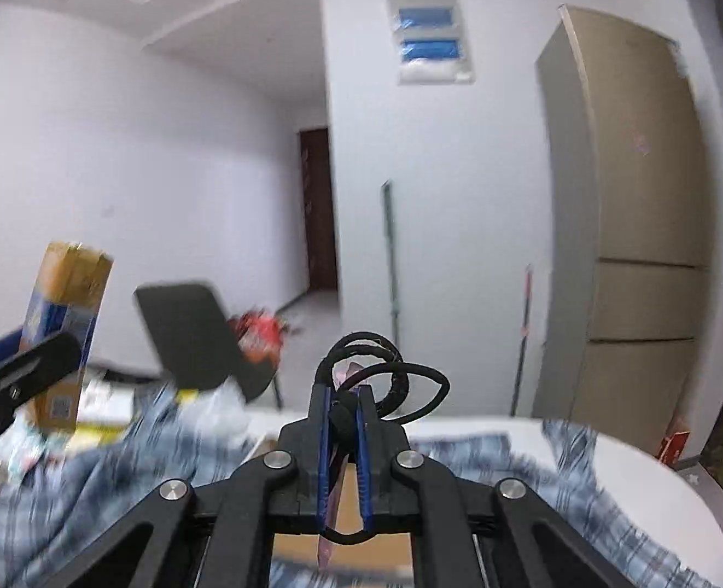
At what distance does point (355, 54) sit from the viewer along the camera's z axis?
4.074ft

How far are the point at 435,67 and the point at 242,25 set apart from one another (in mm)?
1389

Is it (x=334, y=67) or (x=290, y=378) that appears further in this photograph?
(x=290, y=378)

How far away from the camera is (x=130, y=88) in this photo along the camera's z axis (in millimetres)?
1429

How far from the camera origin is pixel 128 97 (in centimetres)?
143.3

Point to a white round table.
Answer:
(665, 478)

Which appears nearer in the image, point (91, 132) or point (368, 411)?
point (368, 411)

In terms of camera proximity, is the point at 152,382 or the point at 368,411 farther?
the point at 152,382

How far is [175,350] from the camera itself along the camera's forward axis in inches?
40.57

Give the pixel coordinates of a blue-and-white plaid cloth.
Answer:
[627,533]

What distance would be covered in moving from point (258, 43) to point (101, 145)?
1.37 m

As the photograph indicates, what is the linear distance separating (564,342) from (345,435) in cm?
127.7

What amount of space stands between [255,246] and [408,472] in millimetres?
3305

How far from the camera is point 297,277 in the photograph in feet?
13.59

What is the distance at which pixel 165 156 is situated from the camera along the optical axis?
187.4 cm

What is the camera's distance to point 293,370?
2390mm

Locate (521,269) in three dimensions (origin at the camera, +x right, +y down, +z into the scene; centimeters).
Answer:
(68.5, -10.7, 132.1)

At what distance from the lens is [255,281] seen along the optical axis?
3.19 m

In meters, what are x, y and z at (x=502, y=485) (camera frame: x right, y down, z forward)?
(0.034, 0.044, 0.065)
